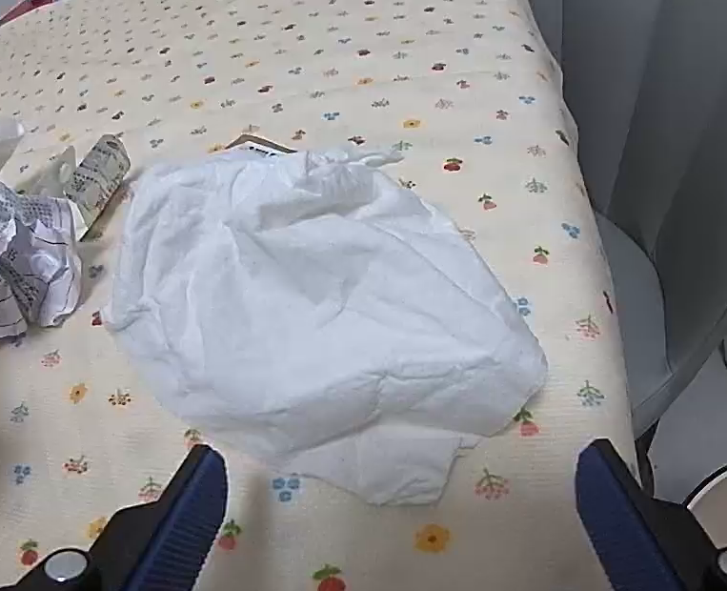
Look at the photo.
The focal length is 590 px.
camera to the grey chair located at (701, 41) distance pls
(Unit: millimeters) 418 millimeters
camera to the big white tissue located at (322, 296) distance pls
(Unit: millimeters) 136 millimeters
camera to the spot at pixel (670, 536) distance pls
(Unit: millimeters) 76 millimeters
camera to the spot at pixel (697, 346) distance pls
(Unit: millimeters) 442 millimeters
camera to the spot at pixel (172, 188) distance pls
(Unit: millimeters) 147 millimeters
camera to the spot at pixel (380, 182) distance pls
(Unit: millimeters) 155 millimeters
